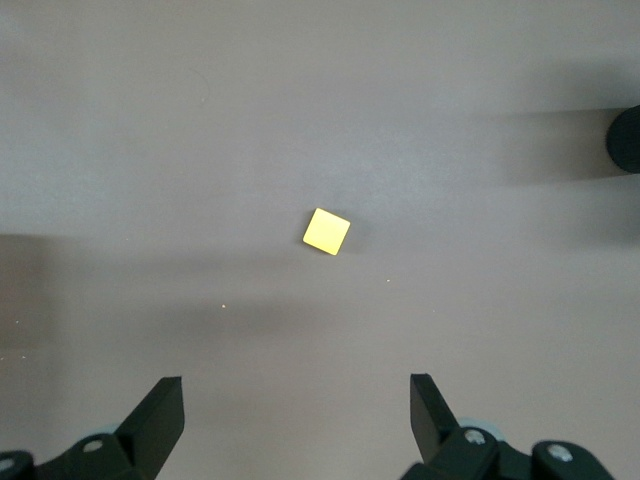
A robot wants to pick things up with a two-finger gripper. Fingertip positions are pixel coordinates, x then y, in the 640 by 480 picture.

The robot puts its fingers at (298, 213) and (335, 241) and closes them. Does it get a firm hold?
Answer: No

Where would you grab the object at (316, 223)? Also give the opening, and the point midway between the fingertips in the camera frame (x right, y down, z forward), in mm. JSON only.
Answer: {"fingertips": [[303, 221], [349, 241]], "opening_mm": 71, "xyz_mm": [6, -15, 552]}

